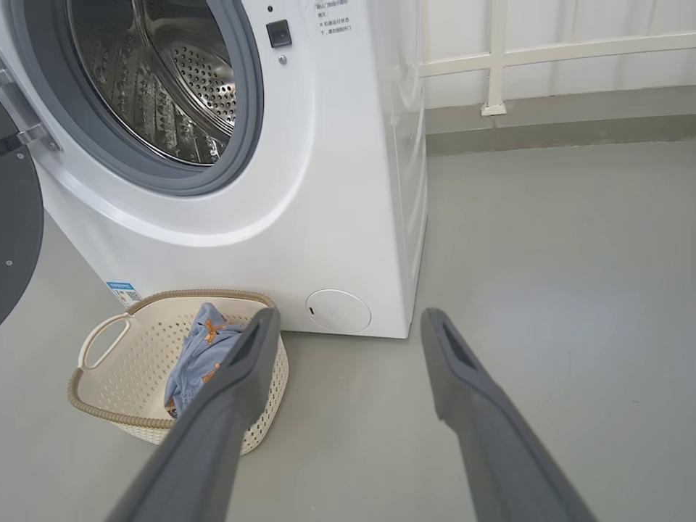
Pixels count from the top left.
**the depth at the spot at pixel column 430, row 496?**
39.8 cm

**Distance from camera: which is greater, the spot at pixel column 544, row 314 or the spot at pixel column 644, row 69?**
The spot at pixel column 644, row 69

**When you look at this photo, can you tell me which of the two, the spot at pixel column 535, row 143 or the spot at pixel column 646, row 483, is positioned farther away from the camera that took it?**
The spot at pixel column 535, row 143

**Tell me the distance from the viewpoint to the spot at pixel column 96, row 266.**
62.5 cm

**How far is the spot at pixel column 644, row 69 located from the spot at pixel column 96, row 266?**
141.9 cm

